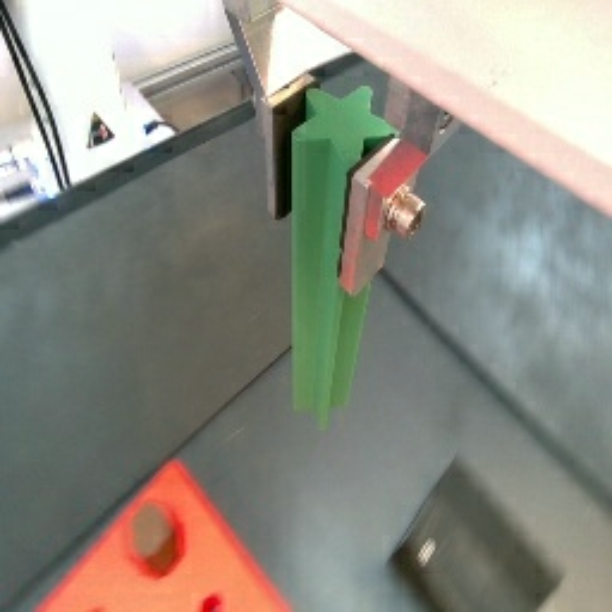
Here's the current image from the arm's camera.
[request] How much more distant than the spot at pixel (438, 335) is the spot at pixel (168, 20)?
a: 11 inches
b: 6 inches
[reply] a: 11 inches
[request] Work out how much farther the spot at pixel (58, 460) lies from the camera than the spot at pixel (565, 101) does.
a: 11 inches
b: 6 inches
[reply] a: 11 inches
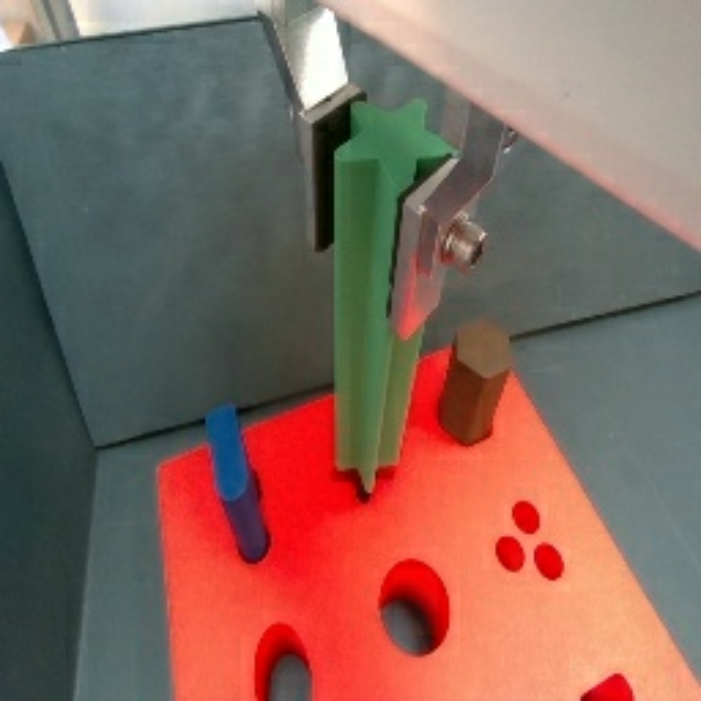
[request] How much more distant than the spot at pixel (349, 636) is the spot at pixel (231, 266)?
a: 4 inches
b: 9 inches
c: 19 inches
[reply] a: 4 inches
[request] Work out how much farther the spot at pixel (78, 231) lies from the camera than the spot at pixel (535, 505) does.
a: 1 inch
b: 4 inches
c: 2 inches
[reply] c: 2 inches
